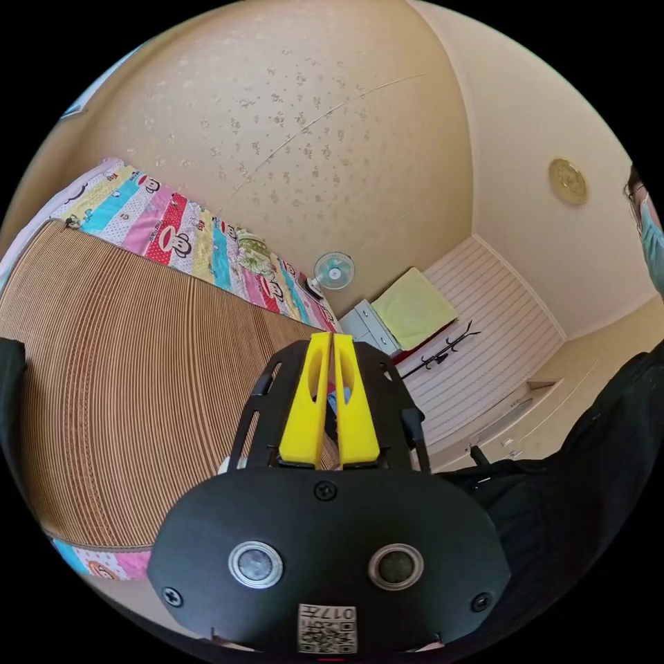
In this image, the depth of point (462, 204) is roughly 155 centimeters.
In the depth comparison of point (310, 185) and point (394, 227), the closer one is point (310, 185).
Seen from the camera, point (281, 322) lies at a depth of 83 centimeters.
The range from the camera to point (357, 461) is 6 centimeters.
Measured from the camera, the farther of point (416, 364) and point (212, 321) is point (416, 364).
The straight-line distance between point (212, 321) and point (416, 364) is 203 centimeters.
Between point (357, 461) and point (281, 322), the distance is 81 centimeters.
